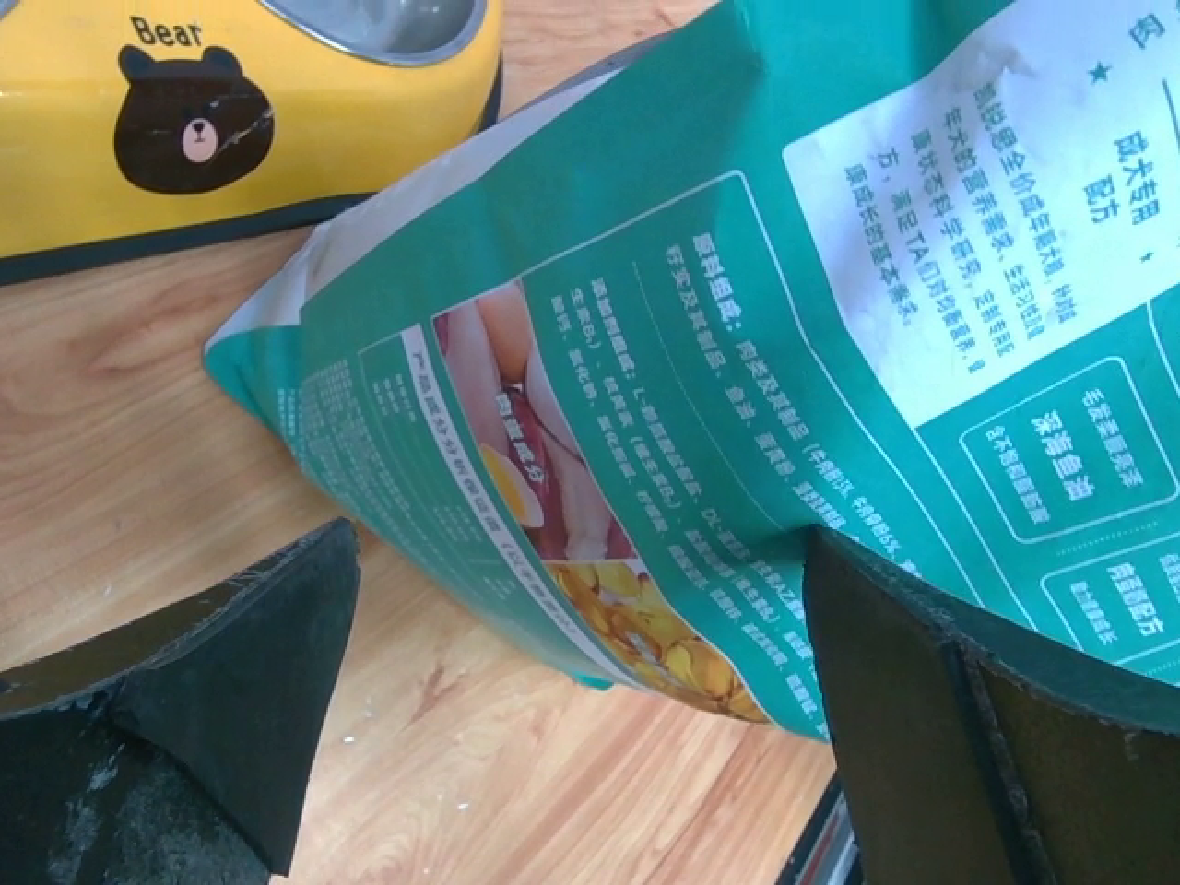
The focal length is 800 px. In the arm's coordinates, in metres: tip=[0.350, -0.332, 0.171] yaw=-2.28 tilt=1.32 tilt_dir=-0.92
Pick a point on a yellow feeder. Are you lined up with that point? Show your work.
Yellow feeder: pixel (35, 137)
Spot straight below the gripper: (266, 625)
Error right in the image ≈ -0.096 m
Error up in the image ≈ 0.117 m
Image right, in the arm's axes = (cos(yaw), sin(yaw)) = (cos(-2.28), sin(-2.28)) = (-0.651, -0.759)
Image up, in the arm's axes = (-sin(yaw), cos(yaw)) = (0.759, -0.651)
Move = error right × image right + error up × image up = -0.096 × (-0.651, -0.759) + 0.117 × (0.759, -0.651) = (0.151, -0.003) m
Goal = tip + move = (0.350, -0.332) + (0.151, -0.003) = (0.501, -0.335) m
Length of the move = √(0.151² + (-0.003)²) = 0.151 m
Lined up (within 0.02 m)? 0.151 ≥ 0.02, so no
